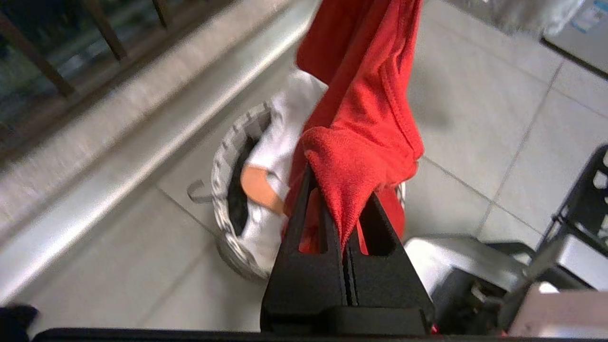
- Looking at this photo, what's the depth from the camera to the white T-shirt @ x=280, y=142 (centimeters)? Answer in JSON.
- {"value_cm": 61.0}
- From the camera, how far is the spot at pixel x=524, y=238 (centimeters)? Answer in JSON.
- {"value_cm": 93.5}
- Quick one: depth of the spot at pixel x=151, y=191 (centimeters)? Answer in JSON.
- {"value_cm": 89.9}
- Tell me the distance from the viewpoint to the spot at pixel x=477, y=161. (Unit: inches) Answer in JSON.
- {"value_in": 40.6}
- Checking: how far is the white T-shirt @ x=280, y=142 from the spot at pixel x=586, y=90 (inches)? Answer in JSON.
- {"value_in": 51.2}
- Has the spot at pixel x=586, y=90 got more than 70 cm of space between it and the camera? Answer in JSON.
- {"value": true}
